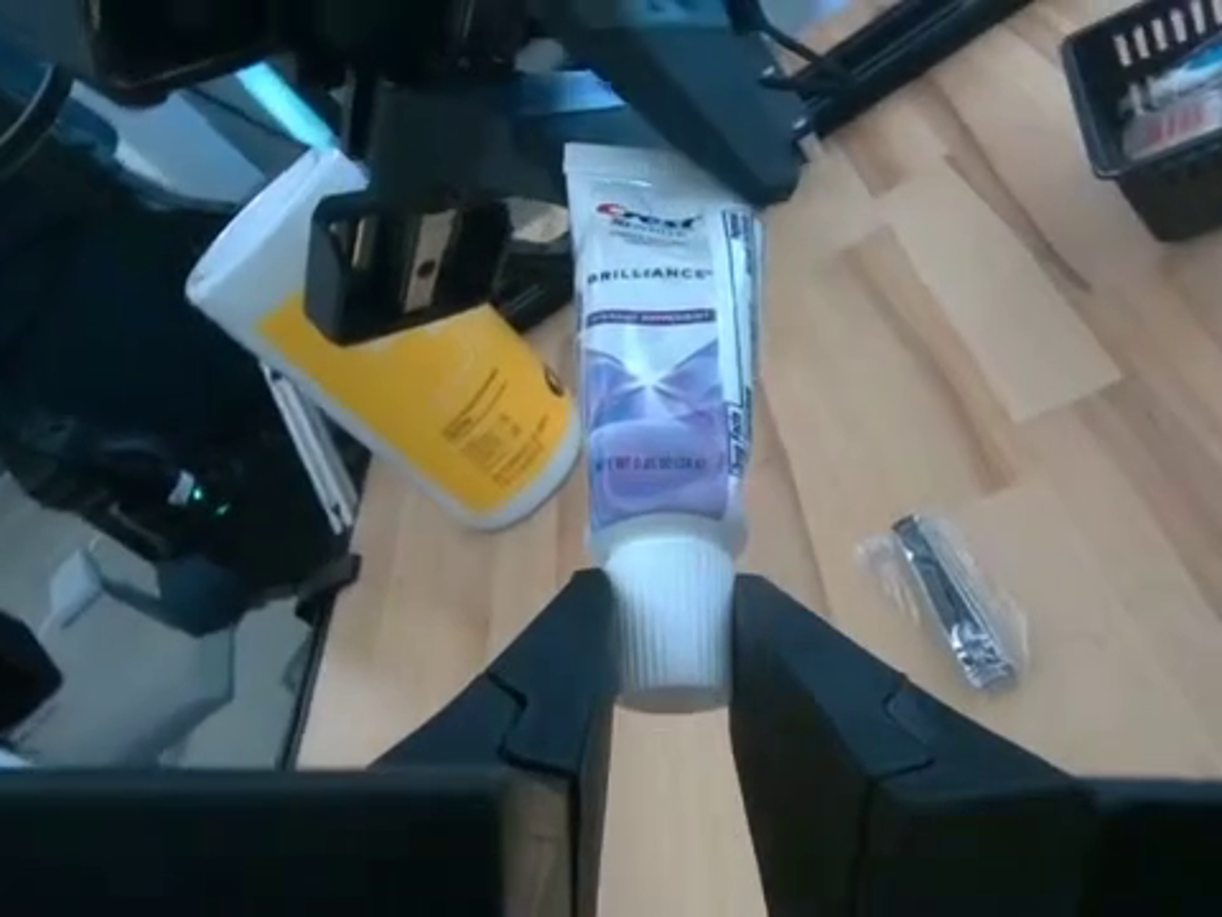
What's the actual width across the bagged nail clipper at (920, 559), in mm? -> around 29 millimeters
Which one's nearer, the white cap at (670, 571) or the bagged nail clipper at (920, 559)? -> the white cap
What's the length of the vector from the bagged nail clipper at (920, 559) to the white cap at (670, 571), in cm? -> around 24 centimeters
